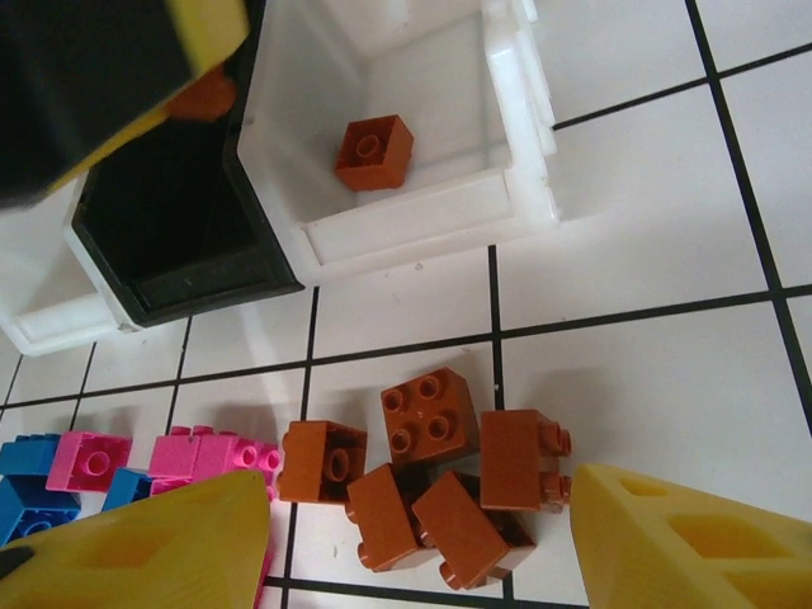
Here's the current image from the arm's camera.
If the pink brick at (x=89, y=457) gets towed away from the middle of the image, which side goes last, left or right?
right

Which side of centre would the black container at (x=170, y=222) appear on in a copy of this photo wrongly mirrored left-to-right once, right or left?
right

Which half of the photo should I crop off to remove the blue brick at (x=27, y=456), right or left?
left

Would nudging the camera rightward bring the black container at (x=170, y=222) closer to the middle of the view?
no

